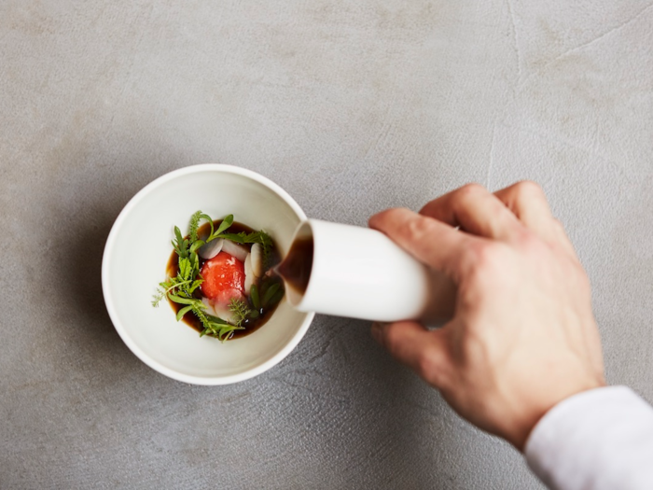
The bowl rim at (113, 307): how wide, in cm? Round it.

12 centimetres

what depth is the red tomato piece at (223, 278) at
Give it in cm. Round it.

57 centimetres

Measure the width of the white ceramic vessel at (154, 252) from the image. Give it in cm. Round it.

13 centimetres

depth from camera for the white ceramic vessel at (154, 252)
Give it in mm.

556 millimetres

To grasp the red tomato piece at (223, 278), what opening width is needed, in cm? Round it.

3 centimetres

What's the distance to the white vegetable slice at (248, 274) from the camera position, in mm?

574 millimetres

